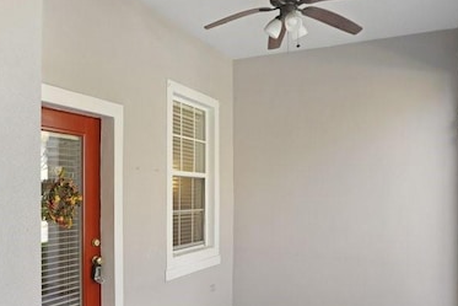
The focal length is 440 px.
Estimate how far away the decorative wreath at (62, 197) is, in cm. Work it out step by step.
Edge pixels: (61, 167), (61, 226)
True size ≈ 37.5 cm
Apparent size = 226 − 167 = 59 px
Distance from the camera = focal length × true size / apparent size = 440 × 37.5 / 59 = 279.7 cm
